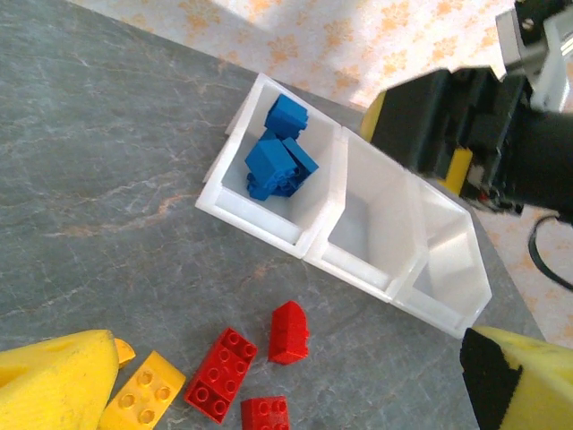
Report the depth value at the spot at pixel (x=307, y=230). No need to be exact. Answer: 354 millimetres
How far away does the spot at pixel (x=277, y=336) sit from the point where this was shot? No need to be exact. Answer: 314 millimetres
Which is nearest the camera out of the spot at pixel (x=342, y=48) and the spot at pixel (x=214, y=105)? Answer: The spot at pixel (x=214, y=105)
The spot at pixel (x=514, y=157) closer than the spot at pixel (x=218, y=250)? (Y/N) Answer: Y
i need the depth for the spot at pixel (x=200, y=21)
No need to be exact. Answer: 500 millimetres
